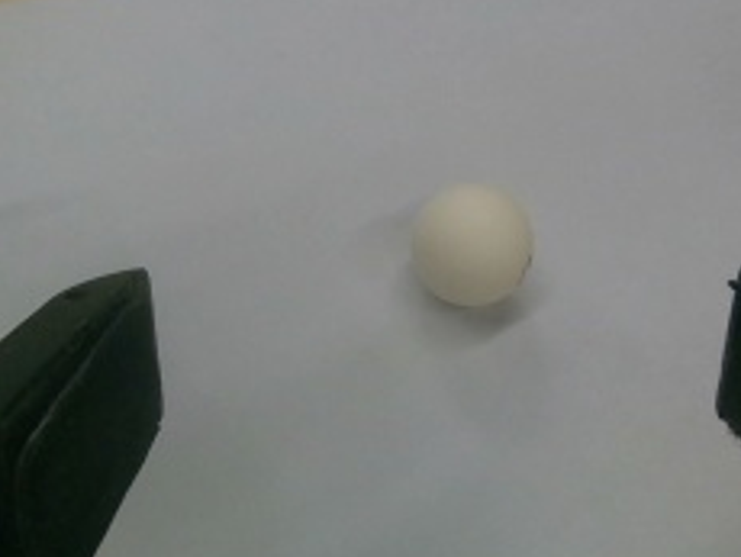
What does the ball measure across?
Answer: About 1.5 inches.
